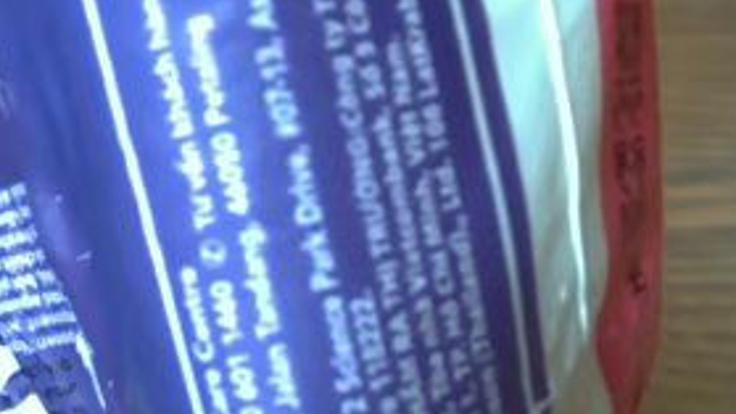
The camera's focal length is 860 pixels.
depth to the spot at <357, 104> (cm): 5.4
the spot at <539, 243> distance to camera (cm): 6.2
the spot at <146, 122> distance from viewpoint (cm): 5.3
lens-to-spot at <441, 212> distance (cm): 5.7
